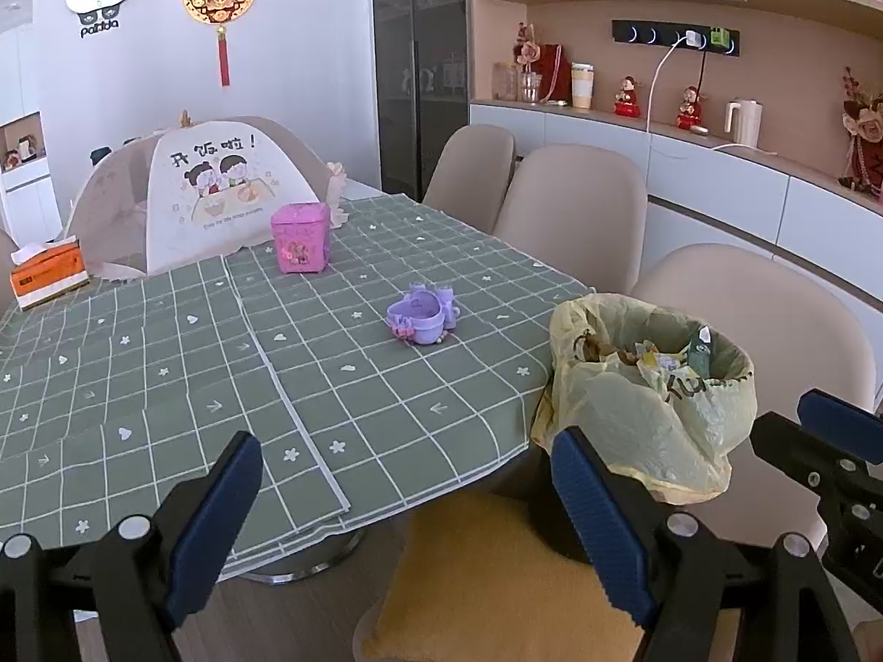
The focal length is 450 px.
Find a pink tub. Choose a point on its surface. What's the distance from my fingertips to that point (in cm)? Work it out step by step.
Where the fingertips would meet: pixel (403, 440), depth ≈ 13.1 cm
Pink tub: pixel (301, 233), depth ≈ 62.3 cm
Ahead = object depth − fingertip depth = 62.3 − 13.1 = 49.2 cm
Right of the fingertips ≈ -14.7 cm
Down from the fingertips ≈ -16.6 cm
Total distance = √(ahead² + right² + down²) = √(49.2² + (-14.7)² + (-16.6)²) = 54.0 cm
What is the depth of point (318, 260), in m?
0.650
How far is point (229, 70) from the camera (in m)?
1.870
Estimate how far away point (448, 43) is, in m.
1.629
